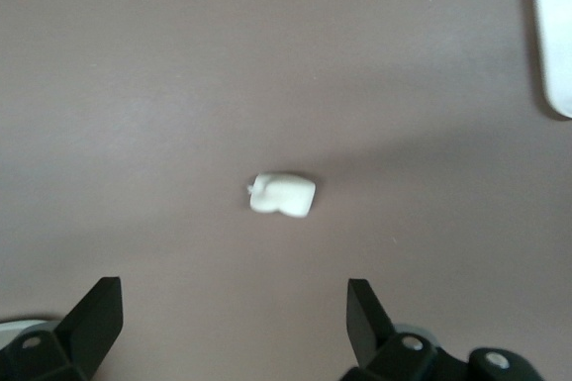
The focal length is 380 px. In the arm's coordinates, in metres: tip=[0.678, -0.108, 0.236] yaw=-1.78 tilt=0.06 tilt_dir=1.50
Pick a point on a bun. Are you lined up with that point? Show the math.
Bun: at (282, 196)
Going straight down, the gripper lands at: (261, 195)
Gap right in the picture ≈ 0.022 m
Gap up in the picture ≈ -0.002 m
Picture right, in the arm's axes = (cos(yaw), sin(yaw)) = (cos(-1.78), sin(-1.78)) = (-0.208, -0.978)
Picture up, in the arm's axes = (-sin(yaw), cos(yaw)) = (0.978, -0.208)
Move = gap right × picture right + gap up × picture up = 0.022 × (-0.208, -0.978) + (-0.002) × (0.978, -0.208) = (-0.007, -0.021) m
Target = tip + move = (0.678, -0.108) + (-0.007, -0.021) = (0.671, -0.129) m
Distance to move = √((-0.007)² + (-0.021)²) = 0.022 m
Lined up (within 0.02 m)? 0.022 ≥ 0.02, so no
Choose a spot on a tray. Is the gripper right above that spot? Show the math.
Tray: at (552, 24)
Going straight down, the gripper lands at: (261, 195)
Gap right in the picture ≈ 0.281 m
Gap up in the picture ≈ 0.164 m
Picture right, in the arm's axes = (cos(yaw), sin(yaw)) = (cos(-1.78), sin(-1.78)) = (-0.208, -0.978)
Picture up, in the arm's axes = (-sin(yaw), cos(yaw)) = (0.978, -0.208)
Move = gap right × picture right + gap up × picture up = 0.281 × (-0.208, -0.978) + 0.164 × (0.978, -0.208) = (0.102, -0.309) m
Target = tip + move = (0.678, -0.108) + (0.102, -0.309) = (0.780, -0.417) m
Distance to move = √(0.102² + (-0.309)²) = 0.325 m
Lined up (within 0.02 m)? 0.325 ≥ 0.02, so no
